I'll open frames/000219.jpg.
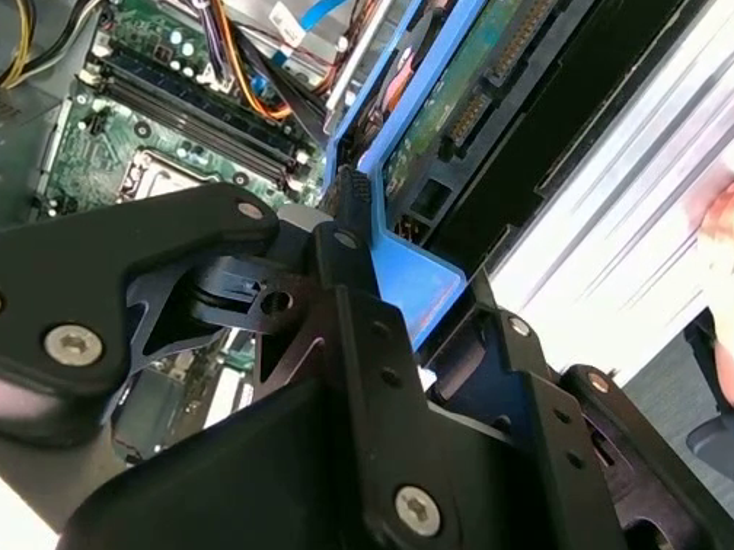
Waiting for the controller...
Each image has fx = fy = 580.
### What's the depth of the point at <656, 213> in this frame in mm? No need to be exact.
Around 450 millimetres

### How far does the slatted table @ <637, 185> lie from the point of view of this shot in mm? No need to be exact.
Around 439 millimetres

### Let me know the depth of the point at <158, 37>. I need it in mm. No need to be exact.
Around 367 millimetres

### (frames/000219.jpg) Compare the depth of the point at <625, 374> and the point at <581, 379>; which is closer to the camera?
The point at <581, 379>

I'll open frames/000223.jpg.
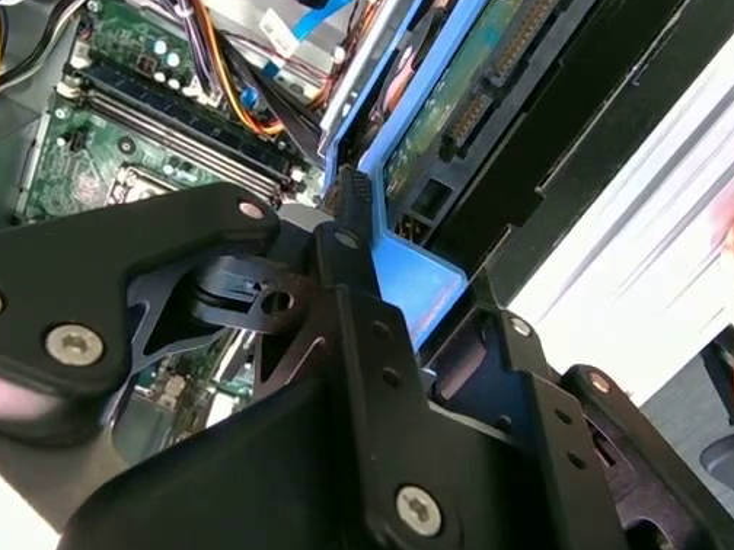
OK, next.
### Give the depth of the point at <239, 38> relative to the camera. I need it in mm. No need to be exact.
Around 302 millimetres

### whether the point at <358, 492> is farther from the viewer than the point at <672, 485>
No

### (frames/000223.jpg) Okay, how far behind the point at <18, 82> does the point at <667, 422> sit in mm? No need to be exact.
Around 1342 millimetres

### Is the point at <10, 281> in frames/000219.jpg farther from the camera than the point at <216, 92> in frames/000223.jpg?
No

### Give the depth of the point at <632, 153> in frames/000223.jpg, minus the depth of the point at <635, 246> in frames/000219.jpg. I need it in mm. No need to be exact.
-253 millimetres

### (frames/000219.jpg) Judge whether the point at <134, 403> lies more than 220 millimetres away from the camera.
Yes

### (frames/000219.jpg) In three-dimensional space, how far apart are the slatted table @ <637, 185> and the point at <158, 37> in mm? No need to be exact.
Around 358 millimetres

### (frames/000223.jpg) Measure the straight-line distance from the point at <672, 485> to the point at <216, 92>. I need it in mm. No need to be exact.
Around 304 millimetres

